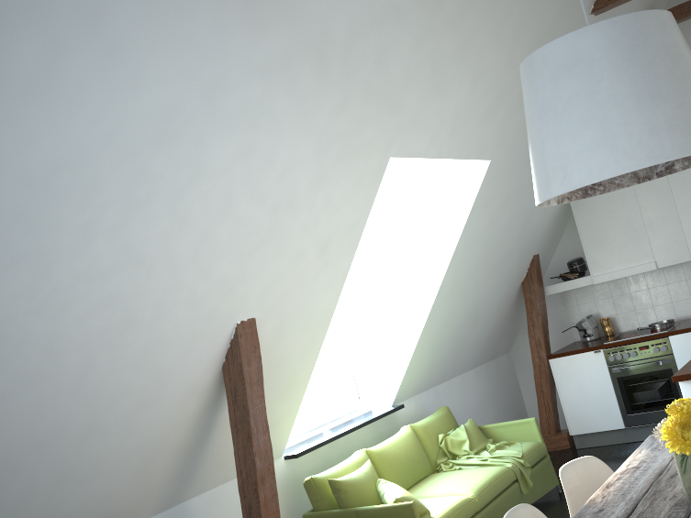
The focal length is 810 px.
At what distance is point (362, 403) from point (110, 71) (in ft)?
14.1

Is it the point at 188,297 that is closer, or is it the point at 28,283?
the point at 28,283

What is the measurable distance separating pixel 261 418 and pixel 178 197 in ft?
4.74

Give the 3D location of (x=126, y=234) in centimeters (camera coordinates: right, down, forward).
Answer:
(-90, -10, 335)

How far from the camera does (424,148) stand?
507 cm

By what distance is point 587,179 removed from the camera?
8.64 ft

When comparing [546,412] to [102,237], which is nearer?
[102,237]

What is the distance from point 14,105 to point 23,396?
1257mm

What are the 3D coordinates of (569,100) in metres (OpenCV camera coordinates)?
(0.74, -0.52, 2.69)

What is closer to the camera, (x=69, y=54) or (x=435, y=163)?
(x=69, y=54)

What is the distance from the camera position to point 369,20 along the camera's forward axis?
4.02 metres

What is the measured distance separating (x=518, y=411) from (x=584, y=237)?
6.61 feet

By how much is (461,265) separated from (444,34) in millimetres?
2267

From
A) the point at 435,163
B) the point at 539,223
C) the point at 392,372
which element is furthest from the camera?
the point at 539,223

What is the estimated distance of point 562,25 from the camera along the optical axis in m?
5.89

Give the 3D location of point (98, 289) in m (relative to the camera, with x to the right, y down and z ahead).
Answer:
(-1.02, 0.13, 3.37)

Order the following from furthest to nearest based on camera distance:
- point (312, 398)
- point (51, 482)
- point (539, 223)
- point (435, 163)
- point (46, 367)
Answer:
point (312, 398) → point (539, 223) → point (435, 163) → point (51, 482) → point (46, 367)

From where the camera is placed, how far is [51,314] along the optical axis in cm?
323

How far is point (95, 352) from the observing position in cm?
353

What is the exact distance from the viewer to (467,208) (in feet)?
20.0

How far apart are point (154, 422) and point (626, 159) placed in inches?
105

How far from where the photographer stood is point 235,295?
4173mm

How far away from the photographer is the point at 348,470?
5397 mm
